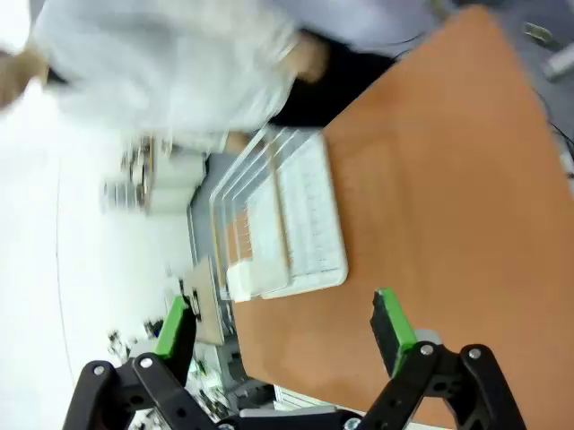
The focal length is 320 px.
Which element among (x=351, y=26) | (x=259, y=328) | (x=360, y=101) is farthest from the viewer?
(x=351, y=26)

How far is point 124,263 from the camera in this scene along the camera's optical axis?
3319 mm

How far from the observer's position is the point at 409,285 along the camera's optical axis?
48.4cm

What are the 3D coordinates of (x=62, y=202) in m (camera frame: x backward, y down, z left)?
(-3.159, -0.227, 2.635)

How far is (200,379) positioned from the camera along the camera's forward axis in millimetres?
2031

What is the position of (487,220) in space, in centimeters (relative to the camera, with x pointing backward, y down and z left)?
(-35.9, -0.1, -25.4)

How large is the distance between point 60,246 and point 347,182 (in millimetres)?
3574

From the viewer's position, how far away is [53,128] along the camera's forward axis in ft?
10.004

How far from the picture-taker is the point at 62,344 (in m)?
2.653

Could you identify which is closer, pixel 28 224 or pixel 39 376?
pixel 39 376

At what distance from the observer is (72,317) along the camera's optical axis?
2.816 m

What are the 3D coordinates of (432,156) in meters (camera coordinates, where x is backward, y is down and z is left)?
(-0.440, -0.096, -0.214)

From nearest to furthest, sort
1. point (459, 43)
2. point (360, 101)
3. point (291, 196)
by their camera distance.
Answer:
point (459, 43), point (360, 101), point (291, 196)

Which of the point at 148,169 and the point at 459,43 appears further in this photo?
the point at 148,169

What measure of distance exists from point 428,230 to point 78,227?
12.348 feet

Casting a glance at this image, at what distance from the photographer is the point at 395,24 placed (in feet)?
4.361

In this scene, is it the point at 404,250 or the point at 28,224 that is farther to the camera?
the point at 28,224

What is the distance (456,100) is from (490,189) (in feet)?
0.448

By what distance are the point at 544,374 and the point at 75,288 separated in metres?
3.779

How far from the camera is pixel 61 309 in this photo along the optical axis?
2.782 m

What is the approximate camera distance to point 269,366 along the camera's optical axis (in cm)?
98.6

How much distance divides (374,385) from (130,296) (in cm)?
332.7

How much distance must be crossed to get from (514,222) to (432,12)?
1231 mm
